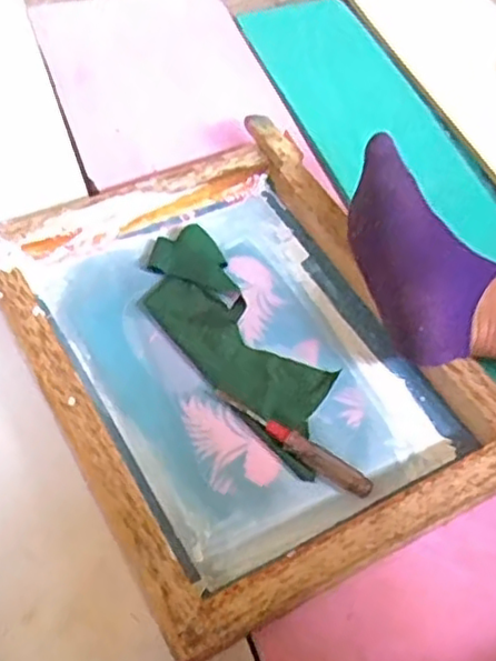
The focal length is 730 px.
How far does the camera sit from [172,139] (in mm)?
908

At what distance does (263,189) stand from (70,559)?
1.486ft

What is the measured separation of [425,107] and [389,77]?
65 millimetres

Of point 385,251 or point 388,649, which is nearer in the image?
point 388,649

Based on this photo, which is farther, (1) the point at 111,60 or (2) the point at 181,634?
(1) the point at 111,60

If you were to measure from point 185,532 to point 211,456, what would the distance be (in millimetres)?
78

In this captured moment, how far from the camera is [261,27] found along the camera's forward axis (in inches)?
39.05

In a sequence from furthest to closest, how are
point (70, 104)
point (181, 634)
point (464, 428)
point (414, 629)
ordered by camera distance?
point (70, 104) > point (464, 428) > point (414, 629) > point (181, 634)

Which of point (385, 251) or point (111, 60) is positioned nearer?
point (385, 251)

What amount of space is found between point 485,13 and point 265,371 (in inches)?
24.86

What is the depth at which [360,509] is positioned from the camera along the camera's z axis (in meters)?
0.627

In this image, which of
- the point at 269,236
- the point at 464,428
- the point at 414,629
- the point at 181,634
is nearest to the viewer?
the point at 181,634

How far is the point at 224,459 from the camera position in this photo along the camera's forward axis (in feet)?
2.161

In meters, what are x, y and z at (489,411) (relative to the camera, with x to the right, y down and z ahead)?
(0.219, 0.074, 0.653)

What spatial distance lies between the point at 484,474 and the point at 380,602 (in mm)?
141

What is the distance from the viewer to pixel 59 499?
637 millimetres

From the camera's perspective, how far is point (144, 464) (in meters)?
0.649

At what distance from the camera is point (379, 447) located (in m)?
0.672

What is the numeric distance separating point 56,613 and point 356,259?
1.455ft

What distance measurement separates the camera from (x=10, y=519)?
2.031ft

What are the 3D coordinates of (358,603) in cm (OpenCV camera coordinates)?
(9.4, 23.2, 60.2)

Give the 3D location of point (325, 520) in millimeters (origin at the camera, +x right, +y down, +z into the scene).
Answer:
(67, 165, 620)

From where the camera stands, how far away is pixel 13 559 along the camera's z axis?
60.1 centimetres
